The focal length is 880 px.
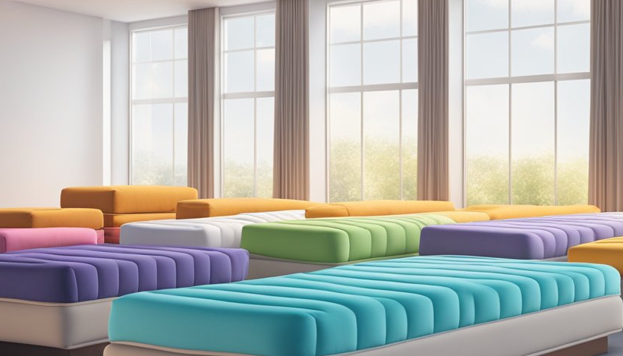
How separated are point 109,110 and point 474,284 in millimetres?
12133

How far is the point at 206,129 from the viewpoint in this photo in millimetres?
13451

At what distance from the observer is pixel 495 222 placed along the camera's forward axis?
20.5ft

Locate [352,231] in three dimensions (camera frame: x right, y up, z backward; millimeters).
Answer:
(267, -351, -5748)

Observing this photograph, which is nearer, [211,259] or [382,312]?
[382,312]

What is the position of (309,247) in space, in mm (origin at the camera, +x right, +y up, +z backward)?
(-10, -451, -5696)

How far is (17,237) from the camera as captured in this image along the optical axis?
20.2 ft

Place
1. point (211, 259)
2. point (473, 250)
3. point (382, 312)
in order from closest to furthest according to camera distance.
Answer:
point (382, 312) < point (211, 259) < point (473, 250)

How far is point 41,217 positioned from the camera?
7.67 meters

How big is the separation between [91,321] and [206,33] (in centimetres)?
1003

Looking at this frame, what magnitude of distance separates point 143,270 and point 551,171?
1721 centimetres

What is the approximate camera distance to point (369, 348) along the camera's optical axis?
267 centimetres

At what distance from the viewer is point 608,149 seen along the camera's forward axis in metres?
10.1

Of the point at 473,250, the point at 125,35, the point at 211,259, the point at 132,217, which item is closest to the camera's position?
the point at 211,259

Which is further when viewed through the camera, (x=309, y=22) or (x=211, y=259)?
(x=309, y=22)

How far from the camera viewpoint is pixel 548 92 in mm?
21503

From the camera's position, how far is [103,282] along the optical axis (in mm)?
3913

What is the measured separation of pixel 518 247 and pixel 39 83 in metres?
9.60

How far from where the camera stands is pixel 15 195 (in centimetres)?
1274

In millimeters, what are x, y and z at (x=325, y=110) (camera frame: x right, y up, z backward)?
(197, 965, -12741)

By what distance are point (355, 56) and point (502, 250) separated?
18200mm

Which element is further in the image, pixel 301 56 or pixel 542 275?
pixel 301 56

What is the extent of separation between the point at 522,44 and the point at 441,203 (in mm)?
12844
